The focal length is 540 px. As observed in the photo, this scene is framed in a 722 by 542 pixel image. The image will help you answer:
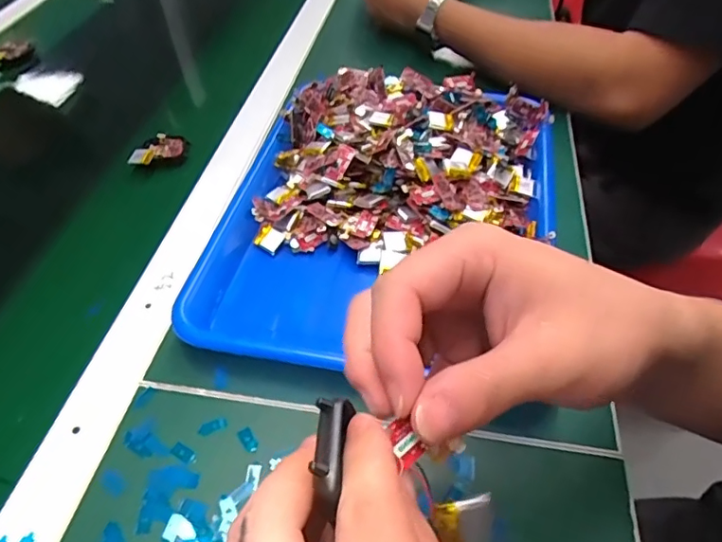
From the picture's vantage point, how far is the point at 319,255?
0.418 metres

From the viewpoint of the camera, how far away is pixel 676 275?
79.4 centimetres

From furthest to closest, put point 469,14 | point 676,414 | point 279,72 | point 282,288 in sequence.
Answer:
point 279,72, point 469,14, point 282,288, point 676,414

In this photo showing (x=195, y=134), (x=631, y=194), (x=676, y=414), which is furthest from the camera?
(x=195, y=134)

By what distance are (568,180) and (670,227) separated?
0.315 metres

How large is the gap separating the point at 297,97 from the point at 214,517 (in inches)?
13.63

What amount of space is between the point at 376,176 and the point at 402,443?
0.296 metres

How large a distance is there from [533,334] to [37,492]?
28.8 cm

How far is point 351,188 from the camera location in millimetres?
441

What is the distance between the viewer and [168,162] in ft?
1.677

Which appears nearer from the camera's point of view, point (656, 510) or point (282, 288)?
point (282, 288)

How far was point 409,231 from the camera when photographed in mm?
415

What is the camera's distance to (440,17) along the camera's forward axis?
57.7 centimetres

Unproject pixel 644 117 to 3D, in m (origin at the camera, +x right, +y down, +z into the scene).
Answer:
(0.276, -0.149, 0.520)

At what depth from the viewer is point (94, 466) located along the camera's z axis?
1.028ft

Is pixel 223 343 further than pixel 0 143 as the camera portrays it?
No

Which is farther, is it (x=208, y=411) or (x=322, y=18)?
(x=322, y=18)

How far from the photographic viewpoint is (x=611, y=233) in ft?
2.519

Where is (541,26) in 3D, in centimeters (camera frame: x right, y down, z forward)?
(17.6, -23.9, 52.3)

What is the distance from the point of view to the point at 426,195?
41.8cm

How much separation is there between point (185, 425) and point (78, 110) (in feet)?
3.905

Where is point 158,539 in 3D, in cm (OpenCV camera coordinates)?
(-10.8, 14.3, 28.5)

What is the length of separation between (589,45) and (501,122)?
111 mm
